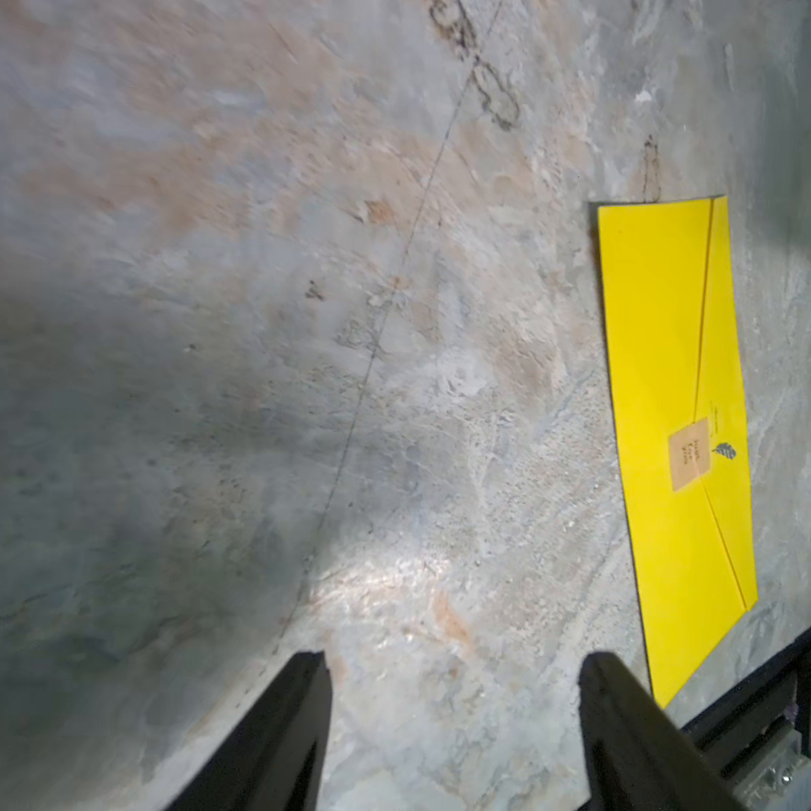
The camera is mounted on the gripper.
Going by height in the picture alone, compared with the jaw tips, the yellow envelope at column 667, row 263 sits higher.
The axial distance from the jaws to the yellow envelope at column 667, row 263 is 152mm.
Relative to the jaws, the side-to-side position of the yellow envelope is 98mm right.
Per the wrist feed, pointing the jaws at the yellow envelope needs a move up.
